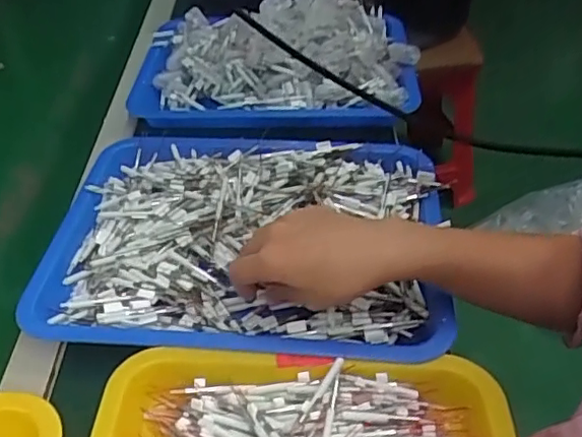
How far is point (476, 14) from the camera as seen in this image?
4.724ft

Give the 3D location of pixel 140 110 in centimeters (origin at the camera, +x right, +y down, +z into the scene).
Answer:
(-16.9, -12.2, 68.1)

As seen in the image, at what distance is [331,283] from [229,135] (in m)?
0.272

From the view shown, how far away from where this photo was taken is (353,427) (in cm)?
39.2

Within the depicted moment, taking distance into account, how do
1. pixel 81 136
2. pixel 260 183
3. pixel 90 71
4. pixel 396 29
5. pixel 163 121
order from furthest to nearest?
pixel 90 71, pixel 81 136, pixel 396 29, pixel 163 121, pixel 260 183

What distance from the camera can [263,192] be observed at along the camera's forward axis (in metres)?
0.548

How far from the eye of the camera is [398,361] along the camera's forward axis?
1.395ft

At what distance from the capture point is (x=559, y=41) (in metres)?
1.642

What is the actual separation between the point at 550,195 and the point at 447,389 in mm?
1070

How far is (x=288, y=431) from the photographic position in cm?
40.0

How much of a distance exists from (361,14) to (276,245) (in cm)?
44.8

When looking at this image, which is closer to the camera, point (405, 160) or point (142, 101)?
point (405, 160)

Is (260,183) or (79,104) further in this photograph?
(79,104)

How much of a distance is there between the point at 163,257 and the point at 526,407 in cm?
96.6

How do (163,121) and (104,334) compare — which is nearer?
(104,334)

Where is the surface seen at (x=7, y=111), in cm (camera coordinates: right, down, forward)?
(-39.5, -15.0, 83.5)

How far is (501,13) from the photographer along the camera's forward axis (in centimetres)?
149.2

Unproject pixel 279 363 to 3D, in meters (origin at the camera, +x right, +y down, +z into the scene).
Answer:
(-0.008, 0.100, 0.424)

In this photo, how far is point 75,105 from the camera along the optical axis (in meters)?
0.860

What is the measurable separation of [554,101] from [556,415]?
88.0 centimetres

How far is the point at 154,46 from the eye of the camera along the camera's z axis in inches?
30.45

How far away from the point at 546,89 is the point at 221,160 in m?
1.361

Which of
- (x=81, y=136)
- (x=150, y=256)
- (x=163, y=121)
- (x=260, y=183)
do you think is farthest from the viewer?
(x=81, y=136)
